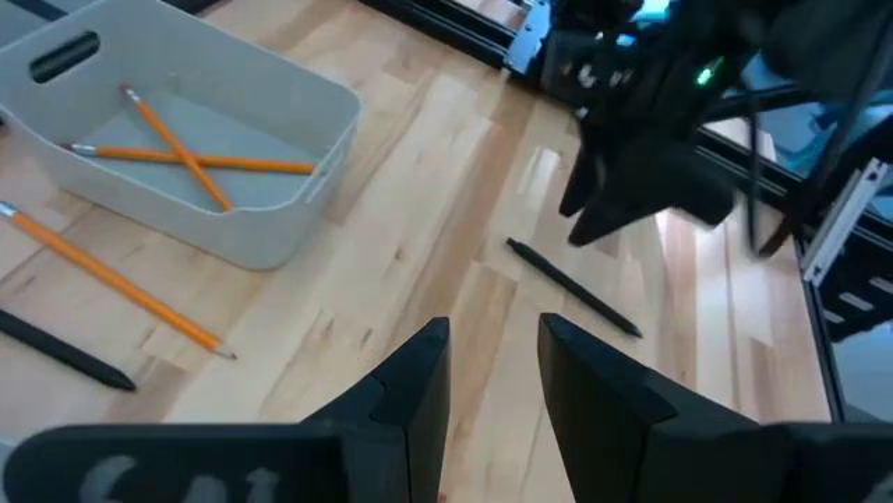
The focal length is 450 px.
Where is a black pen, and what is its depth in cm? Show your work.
Position in the image: (525, 252)
Opposite edges: (508, 239), (640, 337)
Apparent span = √((640 − 508)² + (337 − 239)²) = 164 px
True span ≈ 14.3 cm
Distance from the camera = focal length × true span / apparent span = 450 × 14.3 / 164 = 39.2 cm
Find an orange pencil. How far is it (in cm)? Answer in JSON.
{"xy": [116, 152], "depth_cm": 33.3}
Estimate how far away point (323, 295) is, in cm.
32.9
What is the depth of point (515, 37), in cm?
58.2
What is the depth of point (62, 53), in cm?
30.2
